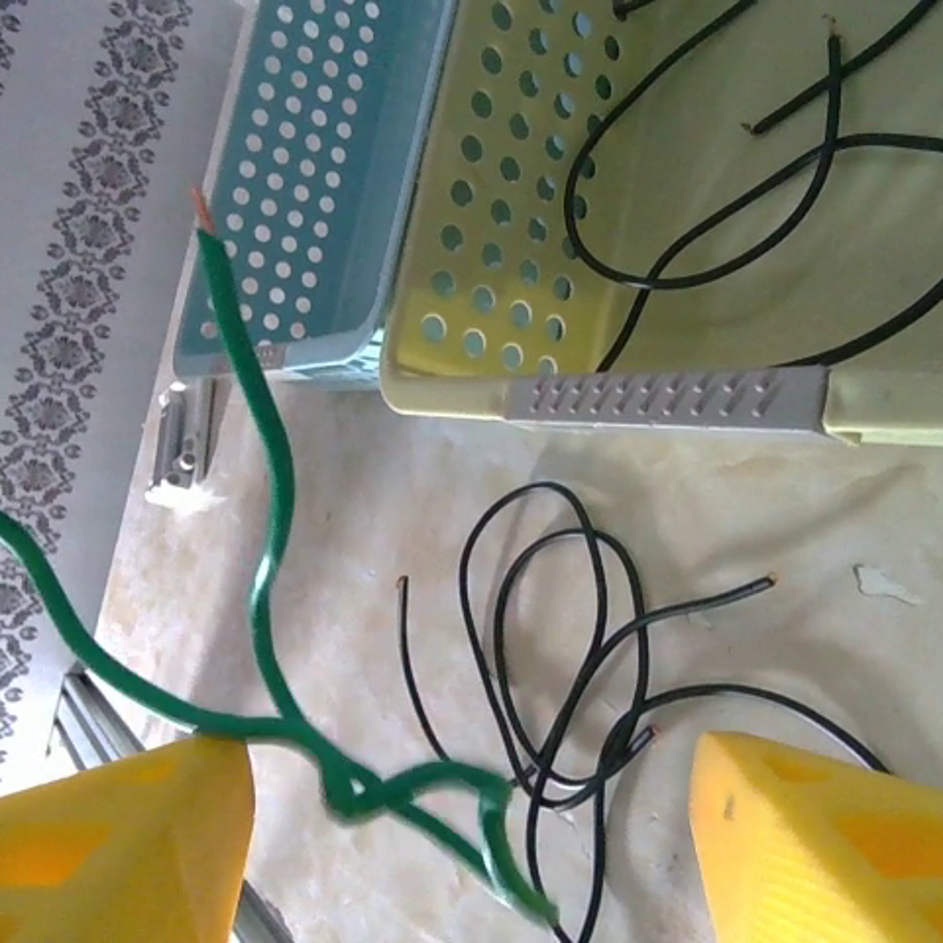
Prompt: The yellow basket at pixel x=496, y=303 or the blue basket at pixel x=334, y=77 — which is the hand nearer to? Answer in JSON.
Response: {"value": "yellow basket"}

